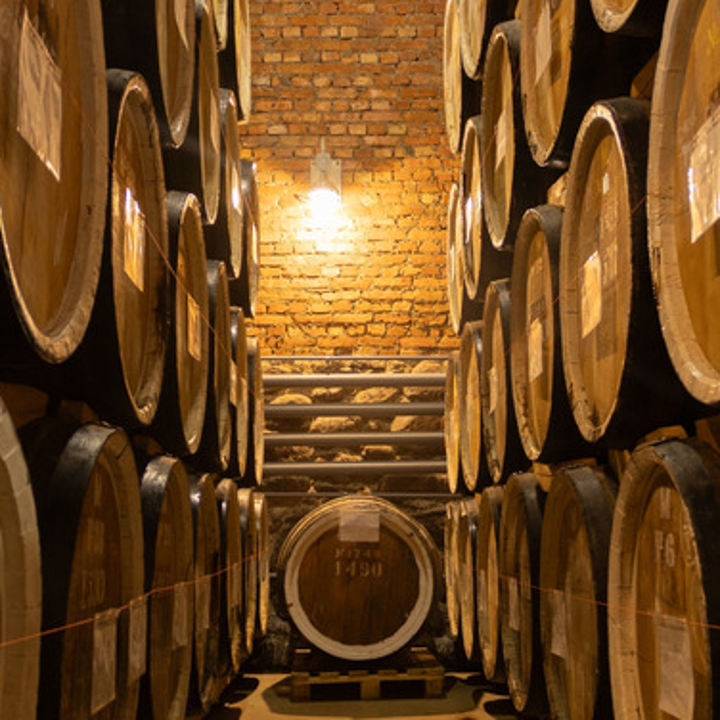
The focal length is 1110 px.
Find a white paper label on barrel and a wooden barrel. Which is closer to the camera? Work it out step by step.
White paper label on barrel: pixel (39, 98), depth ≈ 175.1 cm
Wooden barrel: pixel (129, 270), depth ≈ 241.9 cm
Depths: 175.1 < 241.9
Closer: white paper label on barrel
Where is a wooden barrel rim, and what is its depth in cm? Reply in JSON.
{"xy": [611, 284], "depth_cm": 224.7}
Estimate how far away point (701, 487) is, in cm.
178.6
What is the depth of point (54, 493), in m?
1.926
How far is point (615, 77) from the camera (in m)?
2.485
